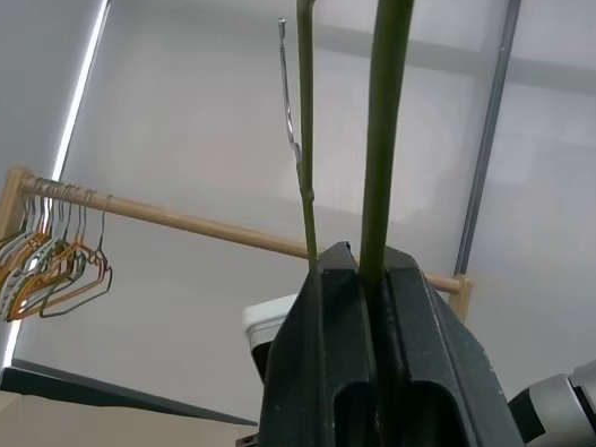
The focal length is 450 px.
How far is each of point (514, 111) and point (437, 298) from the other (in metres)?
1.162

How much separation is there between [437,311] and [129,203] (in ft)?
2.415

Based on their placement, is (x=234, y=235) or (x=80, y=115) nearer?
(x=234, y=235)

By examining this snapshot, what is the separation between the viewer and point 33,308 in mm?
631

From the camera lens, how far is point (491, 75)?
42.68 inches

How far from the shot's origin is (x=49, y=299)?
0.713m

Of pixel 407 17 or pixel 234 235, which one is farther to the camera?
pixel 234 235

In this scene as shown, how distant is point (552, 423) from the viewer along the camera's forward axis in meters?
0.329

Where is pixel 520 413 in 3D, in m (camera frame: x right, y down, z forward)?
(0.180, 0.154, 0.348)

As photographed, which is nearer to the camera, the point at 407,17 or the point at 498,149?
the point at 407,17

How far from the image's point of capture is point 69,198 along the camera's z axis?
0.724m

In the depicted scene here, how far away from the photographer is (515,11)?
3.497ft

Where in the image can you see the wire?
(388, 131)

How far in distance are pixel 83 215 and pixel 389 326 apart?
77.8cm

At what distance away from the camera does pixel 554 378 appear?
0.358 m

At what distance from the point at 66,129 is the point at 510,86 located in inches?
44.31

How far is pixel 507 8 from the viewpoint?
1075 mm

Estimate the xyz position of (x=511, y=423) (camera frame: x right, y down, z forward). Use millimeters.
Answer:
(31, 29, 61)
